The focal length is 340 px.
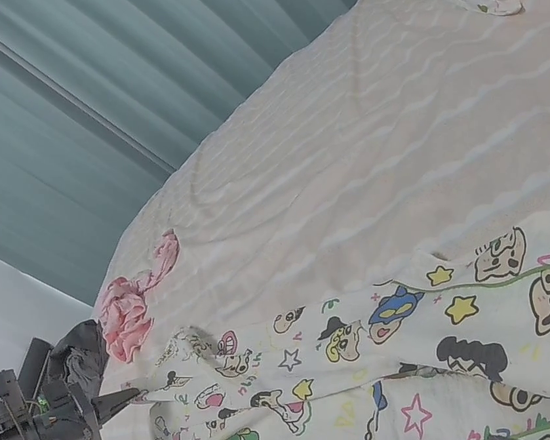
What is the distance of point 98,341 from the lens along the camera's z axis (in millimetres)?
858

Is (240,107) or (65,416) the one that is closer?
(65,416)

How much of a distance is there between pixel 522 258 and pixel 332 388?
177 mm

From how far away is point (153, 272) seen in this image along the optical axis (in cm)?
86.6

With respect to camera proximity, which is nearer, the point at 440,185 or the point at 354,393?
the point at 354,393

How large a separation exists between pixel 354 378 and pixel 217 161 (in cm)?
89.8

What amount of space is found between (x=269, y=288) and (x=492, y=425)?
0.324 meters

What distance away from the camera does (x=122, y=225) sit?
2089mm

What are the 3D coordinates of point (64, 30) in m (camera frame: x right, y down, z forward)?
(-0.958, -0.880, 1.352)

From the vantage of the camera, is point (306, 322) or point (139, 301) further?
point (139, 301)

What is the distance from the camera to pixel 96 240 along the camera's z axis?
217.9 cm

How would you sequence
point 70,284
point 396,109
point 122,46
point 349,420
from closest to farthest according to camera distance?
point 349,420, point 396,109, point 122,46, point 70,284

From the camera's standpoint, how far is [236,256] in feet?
1.843

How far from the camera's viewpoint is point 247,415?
12.34 inches

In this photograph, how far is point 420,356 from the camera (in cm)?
19.0

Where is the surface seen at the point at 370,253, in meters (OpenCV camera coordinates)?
(0.097, 0.033, 0.338)

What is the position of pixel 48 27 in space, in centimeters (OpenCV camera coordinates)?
(-103.9, -90.4, 133.8)

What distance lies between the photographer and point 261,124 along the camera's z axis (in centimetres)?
92.3

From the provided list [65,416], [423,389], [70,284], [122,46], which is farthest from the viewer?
[70,284]

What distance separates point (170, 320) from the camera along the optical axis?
63.8 cm

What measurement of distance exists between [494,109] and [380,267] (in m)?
0.217

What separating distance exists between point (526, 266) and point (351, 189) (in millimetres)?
276

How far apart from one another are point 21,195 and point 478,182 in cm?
243.8
